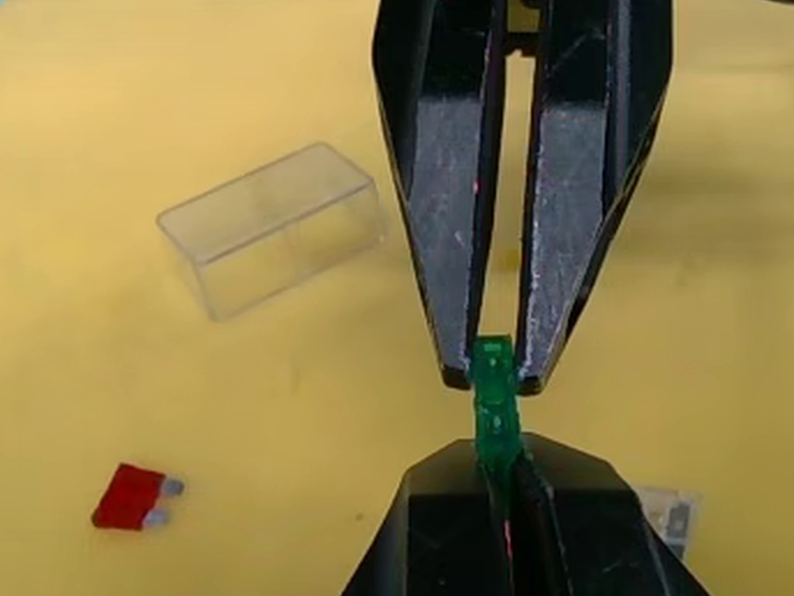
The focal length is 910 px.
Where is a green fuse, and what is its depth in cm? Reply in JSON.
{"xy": [497, 405], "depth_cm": 9.0}
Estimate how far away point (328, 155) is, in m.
0.32
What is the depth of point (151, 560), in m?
0.22
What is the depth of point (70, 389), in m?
0.27
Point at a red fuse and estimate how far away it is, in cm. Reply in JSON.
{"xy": [137, 502], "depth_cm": 22.9}
